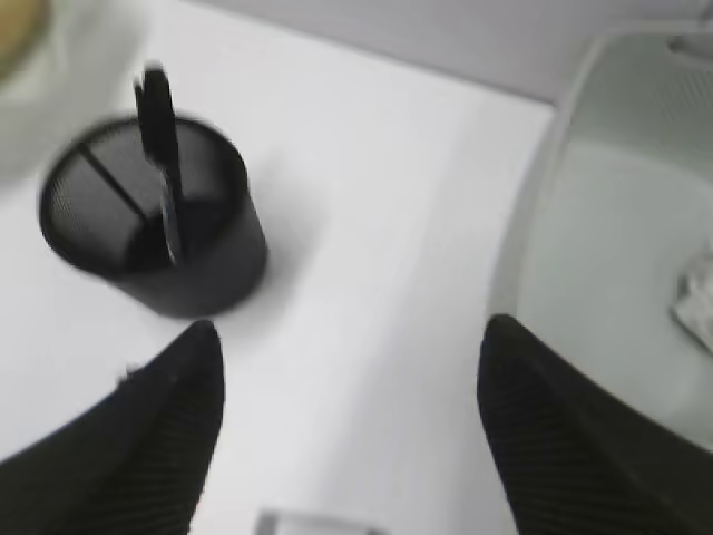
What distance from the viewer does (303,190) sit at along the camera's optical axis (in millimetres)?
322

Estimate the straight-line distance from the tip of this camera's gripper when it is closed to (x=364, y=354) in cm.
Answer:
17.8

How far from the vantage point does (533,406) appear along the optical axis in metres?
0.092

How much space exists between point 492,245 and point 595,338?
0.249 feet

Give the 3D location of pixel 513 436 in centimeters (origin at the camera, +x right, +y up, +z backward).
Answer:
(2.9, -3.5, -10.2)

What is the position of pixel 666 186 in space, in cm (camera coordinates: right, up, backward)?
(18.8, 3.7, -33.7)

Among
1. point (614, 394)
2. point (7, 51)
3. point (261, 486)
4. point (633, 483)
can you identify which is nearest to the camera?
point (633, 483)

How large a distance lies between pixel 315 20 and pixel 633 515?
1.163 feet

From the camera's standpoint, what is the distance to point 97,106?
0.335 meters

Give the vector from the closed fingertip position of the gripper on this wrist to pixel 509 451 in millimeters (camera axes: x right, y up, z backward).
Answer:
(30, -13, 18)

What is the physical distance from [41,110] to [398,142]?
21.4 centimetres

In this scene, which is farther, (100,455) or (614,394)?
(614,394)

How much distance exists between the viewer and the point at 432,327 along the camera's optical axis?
30.3 cm

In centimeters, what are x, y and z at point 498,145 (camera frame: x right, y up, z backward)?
(8.6, 6.3, -33.9)

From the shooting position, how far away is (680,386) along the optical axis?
0.991 feet

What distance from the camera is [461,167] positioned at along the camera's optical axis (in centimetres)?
33.3

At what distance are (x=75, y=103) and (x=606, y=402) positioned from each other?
1.128ft

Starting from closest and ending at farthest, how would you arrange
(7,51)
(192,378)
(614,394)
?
(192,378) < (614,394) < (7,51)

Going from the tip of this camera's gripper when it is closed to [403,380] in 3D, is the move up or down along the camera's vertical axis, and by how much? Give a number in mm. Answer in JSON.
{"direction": "down", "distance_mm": 46}

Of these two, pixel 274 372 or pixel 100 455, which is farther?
pixel 274 372

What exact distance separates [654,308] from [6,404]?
1.150 feet

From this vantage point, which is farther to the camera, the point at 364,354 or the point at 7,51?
the point at 7,51

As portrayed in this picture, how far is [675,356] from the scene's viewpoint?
0.307 meters

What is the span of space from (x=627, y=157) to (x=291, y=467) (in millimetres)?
269

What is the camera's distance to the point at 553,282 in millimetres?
316

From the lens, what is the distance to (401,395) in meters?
0.292

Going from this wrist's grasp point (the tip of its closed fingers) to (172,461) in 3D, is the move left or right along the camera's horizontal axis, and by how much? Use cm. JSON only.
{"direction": "left", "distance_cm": 3.0}
